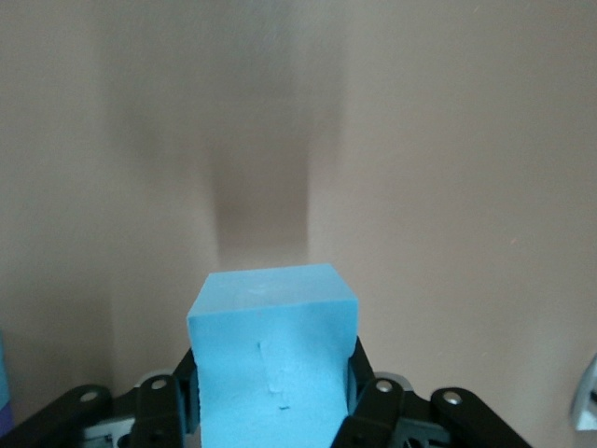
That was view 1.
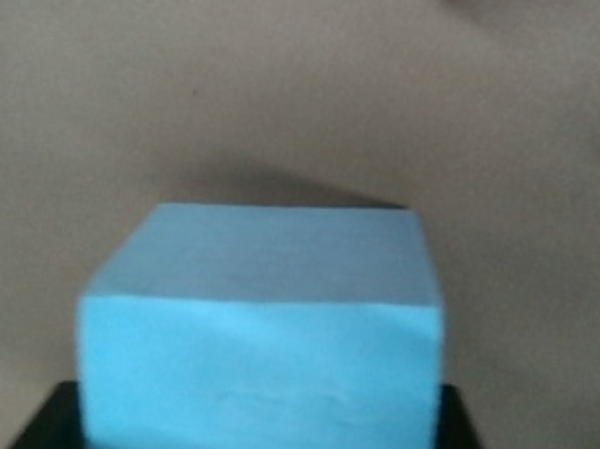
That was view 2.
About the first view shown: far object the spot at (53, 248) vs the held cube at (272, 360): spot at (53, 248)
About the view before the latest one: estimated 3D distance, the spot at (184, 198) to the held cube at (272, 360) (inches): 6
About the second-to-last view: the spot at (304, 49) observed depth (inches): 9
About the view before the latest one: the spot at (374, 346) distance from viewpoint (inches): 11
